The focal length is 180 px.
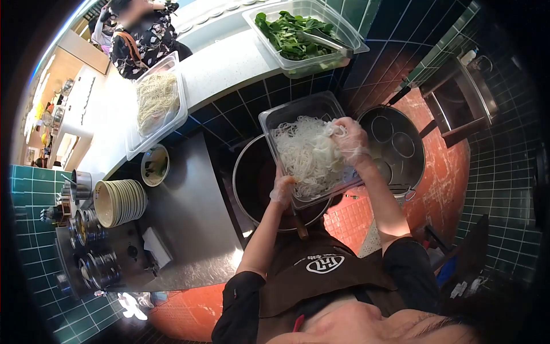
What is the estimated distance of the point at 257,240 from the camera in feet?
1.467

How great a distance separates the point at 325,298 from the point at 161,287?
82.6 cm

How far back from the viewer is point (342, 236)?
1.300 metres

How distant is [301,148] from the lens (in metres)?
0.542

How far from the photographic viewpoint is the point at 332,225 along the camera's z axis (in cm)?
131.5

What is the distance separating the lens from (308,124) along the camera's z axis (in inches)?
22.46

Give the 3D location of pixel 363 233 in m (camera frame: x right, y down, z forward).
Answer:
(0.697, 0.391, 1.286)

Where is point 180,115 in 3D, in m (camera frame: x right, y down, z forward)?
(-0.253, -0.180, 0.374)

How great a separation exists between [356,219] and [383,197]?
106.6cm

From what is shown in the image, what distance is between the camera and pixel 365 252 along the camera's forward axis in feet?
4.156

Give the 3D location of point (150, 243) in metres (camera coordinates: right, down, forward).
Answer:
(-0.555, 0.251, 0.582)

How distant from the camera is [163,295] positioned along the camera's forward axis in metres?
1.063

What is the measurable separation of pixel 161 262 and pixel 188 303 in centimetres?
122.6

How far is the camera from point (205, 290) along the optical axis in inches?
52.20

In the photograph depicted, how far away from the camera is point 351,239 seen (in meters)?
1.292

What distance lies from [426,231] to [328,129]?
5.327 ft

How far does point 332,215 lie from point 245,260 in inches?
40.33
